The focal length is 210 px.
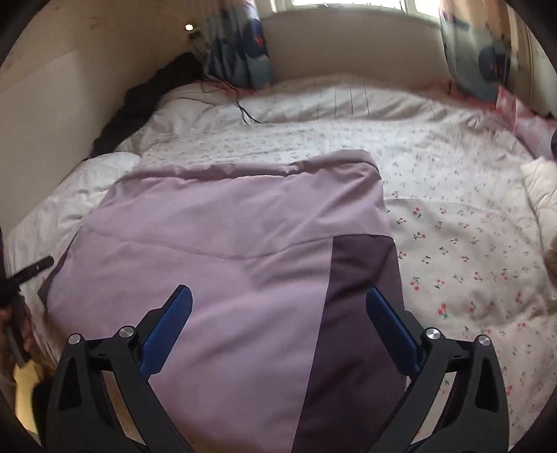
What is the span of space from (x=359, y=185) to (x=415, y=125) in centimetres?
45.3

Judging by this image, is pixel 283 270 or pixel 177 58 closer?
pixel 283 270

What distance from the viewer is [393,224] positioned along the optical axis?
0.846 ft

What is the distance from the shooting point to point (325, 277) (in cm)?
17.8

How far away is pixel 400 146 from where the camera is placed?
401 millimetres

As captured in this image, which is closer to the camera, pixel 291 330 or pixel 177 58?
pixel 291 330

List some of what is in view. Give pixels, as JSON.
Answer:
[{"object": "dark panel", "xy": [358, 313]}, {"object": "sheet", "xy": [469, 261]}, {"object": "garment", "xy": [216, 243]}]

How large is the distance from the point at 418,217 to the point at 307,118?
0.450 metres

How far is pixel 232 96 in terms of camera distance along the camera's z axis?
73.8 cm

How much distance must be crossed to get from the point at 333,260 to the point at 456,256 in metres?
0.174

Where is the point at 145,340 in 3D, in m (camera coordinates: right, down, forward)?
(-0.051, 0.044, 0.061)

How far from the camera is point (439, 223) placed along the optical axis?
0.240 metres

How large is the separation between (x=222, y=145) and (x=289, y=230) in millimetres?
413

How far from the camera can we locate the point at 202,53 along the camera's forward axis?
0.717 meters

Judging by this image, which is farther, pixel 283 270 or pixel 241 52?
pixel 241 52

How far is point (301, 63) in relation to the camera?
74.6 cm

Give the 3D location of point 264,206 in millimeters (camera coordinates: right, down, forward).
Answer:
(-15, -23, 235)

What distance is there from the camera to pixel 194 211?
24.6 cm
